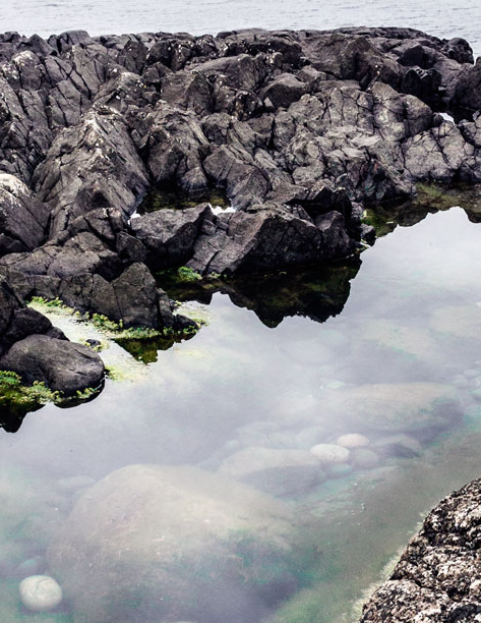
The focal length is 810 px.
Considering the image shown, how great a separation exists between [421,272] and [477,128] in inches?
610

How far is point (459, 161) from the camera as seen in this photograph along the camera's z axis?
125 ft

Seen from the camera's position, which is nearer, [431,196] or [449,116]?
[431,196]

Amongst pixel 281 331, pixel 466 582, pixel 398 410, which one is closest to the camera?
pixel 466 582

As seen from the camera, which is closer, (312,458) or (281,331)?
(312,458)

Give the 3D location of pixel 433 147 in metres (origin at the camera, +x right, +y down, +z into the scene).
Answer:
(9.43, -8.02, 38.72)

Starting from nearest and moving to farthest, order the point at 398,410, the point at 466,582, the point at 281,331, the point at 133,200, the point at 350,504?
the point at 466,582
the point at 350,504
the point at 398,410
the point at 281,331
the point at 133,200

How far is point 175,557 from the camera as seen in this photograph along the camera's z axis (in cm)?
1411

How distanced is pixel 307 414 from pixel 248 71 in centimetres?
3118

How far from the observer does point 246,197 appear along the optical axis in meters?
34.1

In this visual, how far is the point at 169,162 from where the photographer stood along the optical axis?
3540cm

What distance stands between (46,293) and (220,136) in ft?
52.7

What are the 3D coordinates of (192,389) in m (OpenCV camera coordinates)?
(-1.18, 1.94, 20.32)

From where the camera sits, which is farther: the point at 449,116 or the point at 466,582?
the point at 449,116

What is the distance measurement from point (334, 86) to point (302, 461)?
30.5 m

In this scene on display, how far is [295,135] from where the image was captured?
38.7 metres

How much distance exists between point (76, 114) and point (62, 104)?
3.58 ft

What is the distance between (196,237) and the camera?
2761 centimetres

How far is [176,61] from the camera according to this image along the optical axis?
168ft

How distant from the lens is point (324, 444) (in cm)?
1752

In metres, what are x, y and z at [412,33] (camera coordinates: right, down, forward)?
(13.51, -21.86, 62.30)

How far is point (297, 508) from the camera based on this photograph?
1553 cm

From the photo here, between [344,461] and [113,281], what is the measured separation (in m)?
10.4
